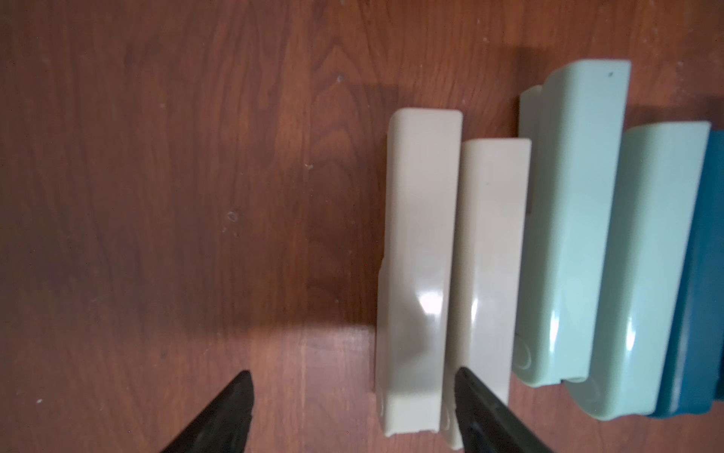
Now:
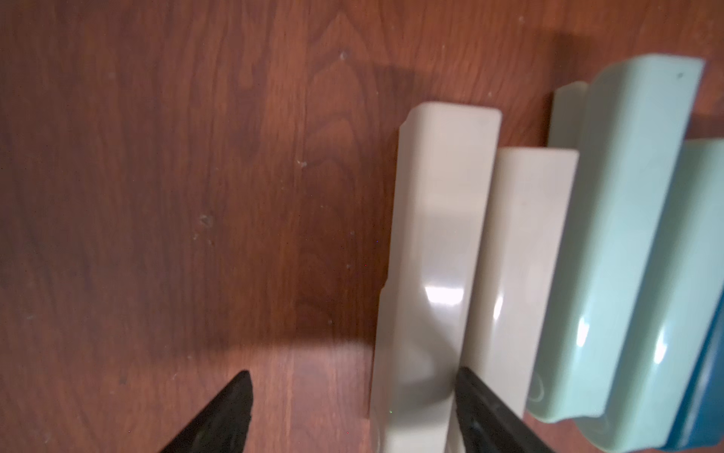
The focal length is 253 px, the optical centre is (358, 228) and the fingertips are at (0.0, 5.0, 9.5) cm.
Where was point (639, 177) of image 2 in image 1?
[588, 161]
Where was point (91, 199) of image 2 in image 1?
[144, 202]
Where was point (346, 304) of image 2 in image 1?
[350, 285]
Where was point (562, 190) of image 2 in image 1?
[520, 175]
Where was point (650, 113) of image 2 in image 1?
[590, 106]
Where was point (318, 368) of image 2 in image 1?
[328, 343]
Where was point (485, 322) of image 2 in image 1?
[465, 303]
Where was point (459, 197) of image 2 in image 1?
[432, 186]
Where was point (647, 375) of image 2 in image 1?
[626, 342]
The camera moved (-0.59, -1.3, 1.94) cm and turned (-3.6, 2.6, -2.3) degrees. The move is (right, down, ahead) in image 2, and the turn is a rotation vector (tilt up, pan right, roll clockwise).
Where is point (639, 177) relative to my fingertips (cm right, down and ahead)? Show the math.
Same point in image 1: (588, 161)
Lens distortion: small
Without the rotation = (588, 161) rotated by (3.6, -2.6, 2.3) degrees = (574, 156)
Disparity in x = 574 − 639 = -65 px
Pixels from centre = 574 − 358 = 216 px
Depth = (focal length × move right − pixels from centre × move ahead) ÷ disparity = (253 × (-0.59) − 216 × 1.94) ÷ (-65) = (-149.27 − 419.04) ÷ (-65) = -568.31 ÷ (-65) = 8.7 cm
Right of the camera = (x − centre x) × depth ÷ focal length = (639 − 358) × 8.7 ÷ 253 = 9.7 cm
Down from the camera = (y − centre y) × depth ÷ focal length = (177 − 228) × 8.7 ÷ 253 = -1.8 cm
From the fingertips = (right, down, depth) − fingertips = (9.7, -1.8, 8.7) − (0.0, 5.0, 9.5) = (9.7, -6.8, -0.8) cm
Would the fingertips close on that exact spot? no
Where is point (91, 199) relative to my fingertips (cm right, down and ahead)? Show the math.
Same point in image 1: (144, 202)
Lens distortion: small
Without the rotation = (144, 202) rotated by (3.6, -2.6, 2.3) degrees = (123, 175)
Disparity in x = 123 − 91 = 32 px
Pixels from centre = 123 − 358 = -235 px
Depth = (focal length × move right − pixels from centre × move ahead) ÷ disparity = (253 × (-0.59) − (-235) × 1.94) ÷ 32 = (-149.27 − (-455.9)) ÷ 32 = 306.63 ÷ 32 = 9.6 cm
Right of the camera = (x − centre x) × depth ÷ focal length = (91 − 358) × 9.6 ÷ 253 = -10.1 cm
Down from the camera = (y − centre y) × depth ÷ focal length = (199 − 228) × 9.6 ÷ 253 = -1.1 cm
From the fingertips = (right, down, depth) − fingertips = (-10.1, -1.1, 9.6) − (0.0, 5.0, 9.5) = (-10.1, -6.1, 0.1) cm
Would the fingertips close on that exact spot? no
